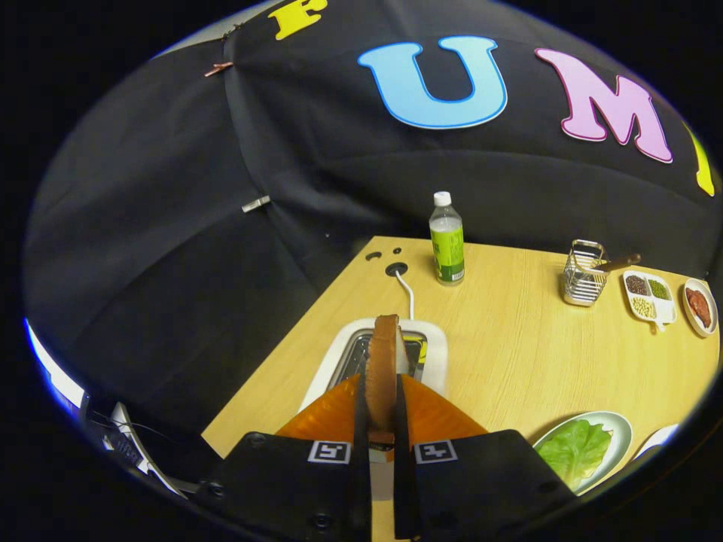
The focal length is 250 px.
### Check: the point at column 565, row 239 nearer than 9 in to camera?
no

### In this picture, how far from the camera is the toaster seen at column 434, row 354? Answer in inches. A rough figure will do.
8 in

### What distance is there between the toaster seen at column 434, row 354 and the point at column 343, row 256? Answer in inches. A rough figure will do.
30 in

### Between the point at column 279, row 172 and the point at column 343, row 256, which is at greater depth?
the point at column 343, row 256

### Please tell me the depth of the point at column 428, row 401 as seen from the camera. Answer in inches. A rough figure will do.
4 in

